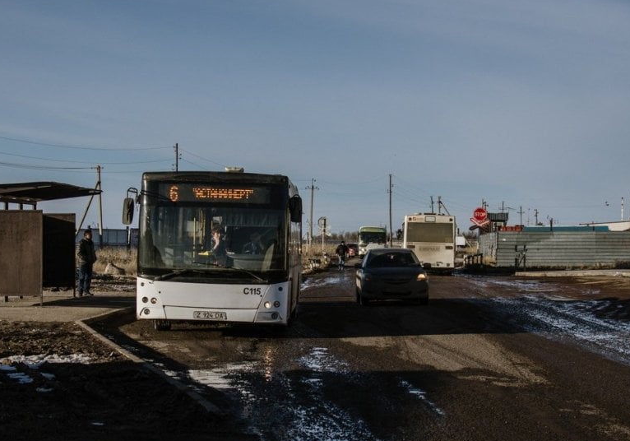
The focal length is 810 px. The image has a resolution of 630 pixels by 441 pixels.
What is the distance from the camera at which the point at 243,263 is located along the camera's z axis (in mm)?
14357

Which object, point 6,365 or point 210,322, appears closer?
point 6,365

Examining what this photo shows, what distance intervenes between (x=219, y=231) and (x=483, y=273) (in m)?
35.9

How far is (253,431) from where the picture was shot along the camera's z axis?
7.42m

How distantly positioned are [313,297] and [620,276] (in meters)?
18.4

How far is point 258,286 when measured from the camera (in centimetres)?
1423

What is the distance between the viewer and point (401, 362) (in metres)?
11.9

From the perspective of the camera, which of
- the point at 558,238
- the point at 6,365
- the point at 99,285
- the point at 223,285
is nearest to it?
the point at 6,365

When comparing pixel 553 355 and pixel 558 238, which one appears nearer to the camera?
pixel 553 355

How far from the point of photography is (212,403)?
862cm

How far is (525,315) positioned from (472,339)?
5.35 meters

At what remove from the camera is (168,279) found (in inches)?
558

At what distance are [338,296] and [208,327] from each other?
10.3 m

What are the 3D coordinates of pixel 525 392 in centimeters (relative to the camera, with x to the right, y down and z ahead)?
(241, 198, 934)

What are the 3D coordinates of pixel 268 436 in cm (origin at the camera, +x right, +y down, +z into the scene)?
(-42, 194, 722)

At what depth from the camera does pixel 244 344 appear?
46.6 ft

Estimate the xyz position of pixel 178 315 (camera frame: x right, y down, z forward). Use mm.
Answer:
(-2408, 1670, 14175)

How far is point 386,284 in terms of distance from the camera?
21.7 meters

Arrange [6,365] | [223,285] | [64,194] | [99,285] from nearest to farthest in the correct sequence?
1. [6,365]
2. [223,285]
3. [64,194]
4. [99,285]

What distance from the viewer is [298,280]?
18.8 meters

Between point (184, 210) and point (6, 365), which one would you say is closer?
point (6, 365)

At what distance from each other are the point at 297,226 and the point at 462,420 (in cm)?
908

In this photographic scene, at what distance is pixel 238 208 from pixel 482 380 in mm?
6032
